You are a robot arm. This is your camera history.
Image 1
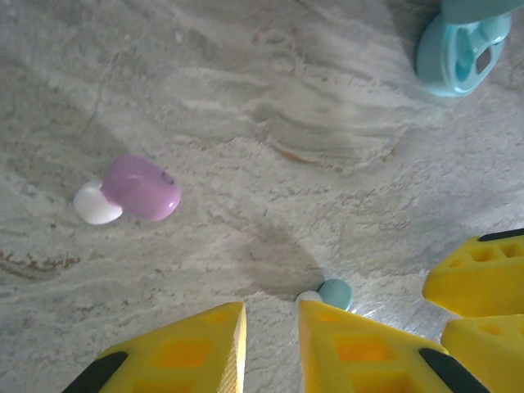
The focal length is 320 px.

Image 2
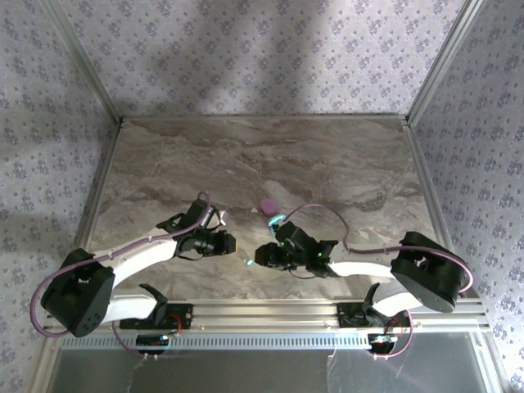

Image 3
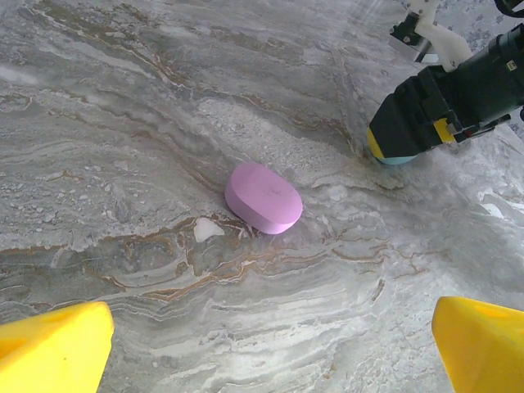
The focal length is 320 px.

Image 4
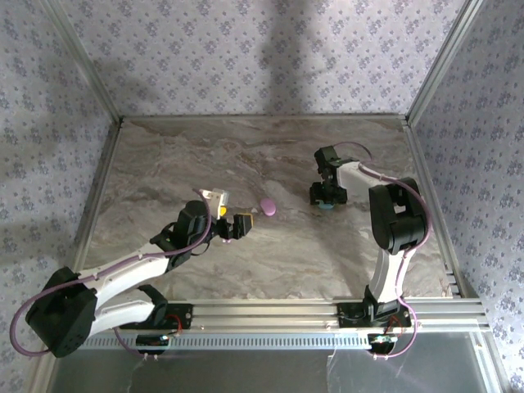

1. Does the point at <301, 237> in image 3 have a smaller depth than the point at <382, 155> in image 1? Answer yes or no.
no
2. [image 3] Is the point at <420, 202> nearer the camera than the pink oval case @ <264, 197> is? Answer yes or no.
no
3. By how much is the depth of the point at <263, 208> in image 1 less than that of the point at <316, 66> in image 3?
27.1 cm
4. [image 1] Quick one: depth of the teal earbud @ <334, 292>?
about 14.9 cm
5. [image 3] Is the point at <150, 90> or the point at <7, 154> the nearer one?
the point at <7, 154>
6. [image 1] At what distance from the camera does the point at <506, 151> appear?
about 23.5 cm
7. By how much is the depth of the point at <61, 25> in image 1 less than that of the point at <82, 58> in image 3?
18.1 cm
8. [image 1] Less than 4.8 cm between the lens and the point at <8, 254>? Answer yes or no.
no
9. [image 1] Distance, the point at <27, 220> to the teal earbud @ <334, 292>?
about 12.1 cm
